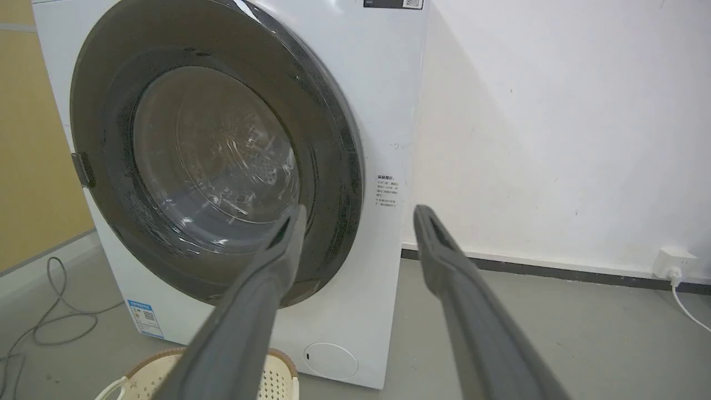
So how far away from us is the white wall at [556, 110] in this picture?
73.1 cm.

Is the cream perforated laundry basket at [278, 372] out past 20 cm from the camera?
Yes.

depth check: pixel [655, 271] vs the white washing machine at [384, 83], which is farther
Pixel [655, 271].

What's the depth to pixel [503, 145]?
79.3 cm.

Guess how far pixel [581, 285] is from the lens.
89.4 cm.

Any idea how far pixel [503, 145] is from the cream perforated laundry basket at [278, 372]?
80.6 cm.

